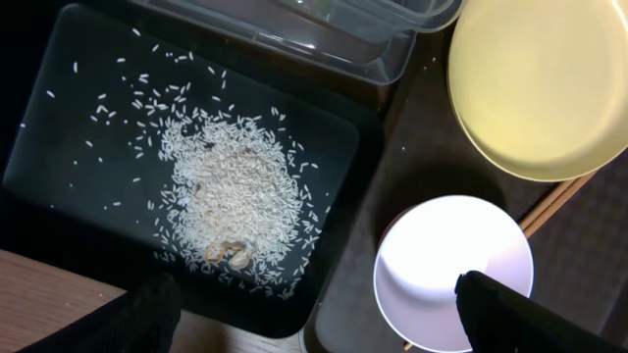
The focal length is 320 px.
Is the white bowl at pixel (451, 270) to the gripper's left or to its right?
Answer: Pretty sure it's right.
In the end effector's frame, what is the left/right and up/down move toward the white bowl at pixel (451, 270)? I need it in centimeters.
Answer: Go 12.1cm right and 12.7cm down.
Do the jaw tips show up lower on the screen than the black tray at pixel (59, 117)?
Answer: Yes.
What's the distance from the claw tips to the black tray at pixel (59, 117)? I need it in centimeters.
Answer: roughly 26.1cm
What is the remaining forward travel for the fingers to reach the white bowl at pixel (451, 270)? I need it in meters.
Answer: Still 0.148m.
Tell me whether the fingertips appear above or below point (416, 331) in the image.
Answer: The fingertips appear above point (416, 331) in the image.
